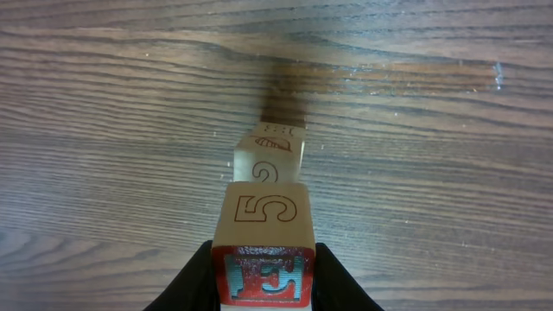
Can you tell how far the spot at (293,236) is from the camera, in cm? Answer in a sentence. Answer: The estimated depth of the spot at (293,236) from the camera is 8.1 cm.
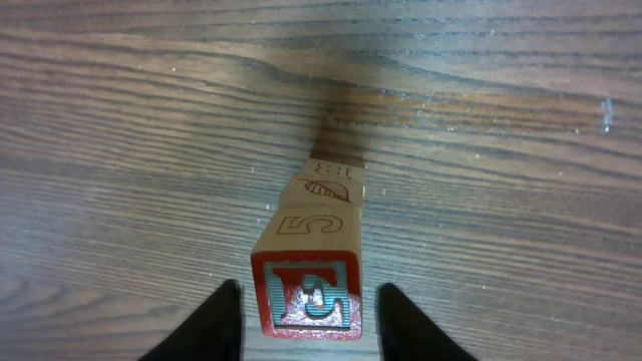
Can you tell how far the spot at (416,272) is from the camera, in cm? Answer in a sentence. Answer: The estimated depth of the spot at (416,272) from the camera is 18.4 cm.
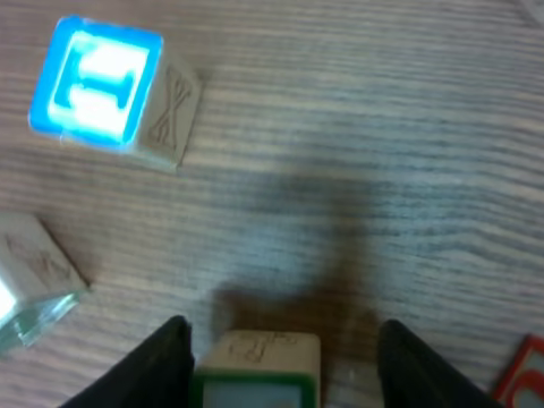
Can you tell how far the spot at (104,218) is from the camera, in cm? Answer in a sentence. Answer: The estimated depth of the spot at (104,218) from the camera is 12.5 cm.
